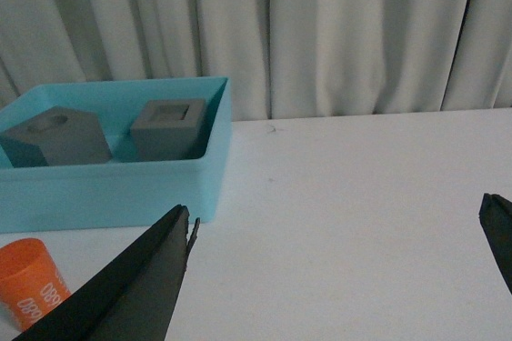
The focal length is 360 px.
Input: Say whether the arm needs to shift left or right to align with the orange cylinder at 31,281.
A. left
B. right
Output: A.
Input: How far must the jaws travel forward to reach the level of the orange cylinder at 31,281?
A. 22.1cm
B. 12.6cm
Output: B.
Input: vertical gripper-frame offset to the orange cylinder at 31,281?
A. down 20.3cm
B. up 20.3cm
Output: A.
